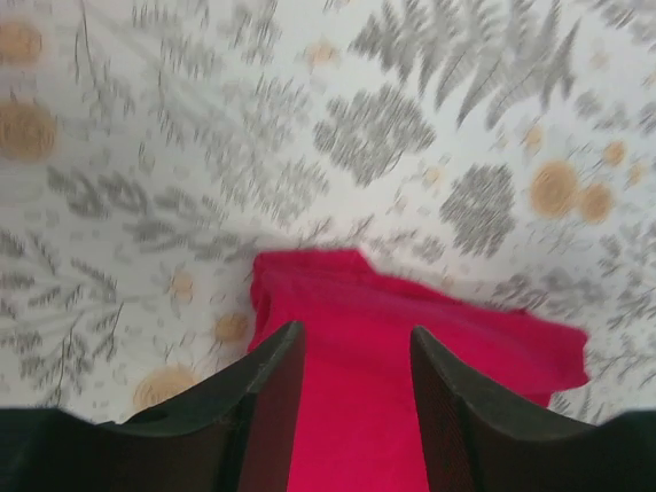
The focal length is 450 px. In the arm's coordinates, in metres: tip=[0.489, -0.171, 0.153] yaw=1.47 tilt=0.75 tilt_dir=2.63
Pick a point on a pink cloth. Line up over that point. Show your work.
Pink cloth: pixel (358, 484)
Going straight down, the gripper lands at: (295, 282)
Offset right in the picture ≈ 0.044 m
Offset up in the picture ≈ -0.146 m
Picture right, in the arm's axes = (cos(yaw), sin(yaw)) = (cos(1.47), sin(1.47)) = (0.101, 0.995)
Picture up, in the arm's axes = (-sin(yaw), cos(yaw)) = (-0.995, 0.101)
Move = offset right * picture right + offset up * picture up = 0.044 * (0.101, 0.995) + (-0.146) * (-0.995, 0.101) = (0.150, 0.029) m
New position = tip + move = (0.489, -0.171) + (0.150, 0.029) = (0.639, -0.142) m
Length of the move = sqrt(0.150^2 + 0.029^2) = 0.153 m
Lined up already (within 0.02 m)? 0.153 >= 0.02, so no
